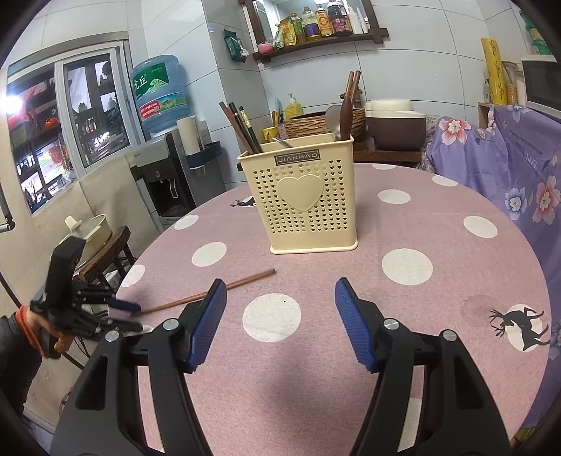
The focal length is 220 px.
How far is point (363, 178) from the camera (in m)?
0.500
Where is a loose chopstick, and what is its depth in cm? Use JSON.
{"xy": [248, 280], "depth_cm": 29.2}
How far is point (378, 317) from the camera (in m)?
0.082
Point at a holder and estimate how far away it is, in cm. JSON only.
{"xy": [309, 196], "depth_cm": 26.4}
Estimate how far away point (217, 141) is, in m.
1.005
